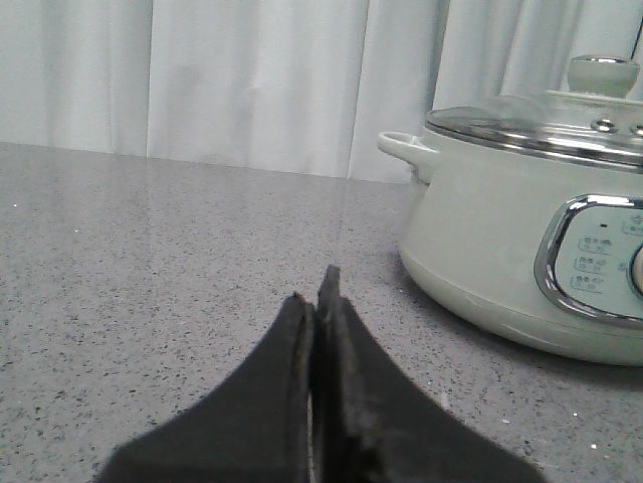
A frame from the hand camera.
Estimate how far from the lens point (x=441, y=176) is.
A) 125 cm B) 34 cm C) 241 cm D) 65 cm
B)
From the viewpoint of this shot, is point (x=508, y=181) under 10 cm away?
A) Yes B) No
B)
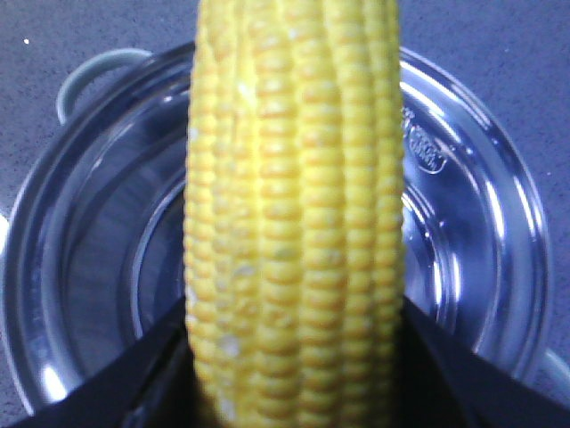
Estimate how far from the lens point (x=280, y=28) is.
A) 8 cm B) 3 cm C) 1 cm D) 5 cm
A)
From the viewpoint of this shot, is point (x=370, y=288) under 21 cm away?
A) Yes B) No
A)
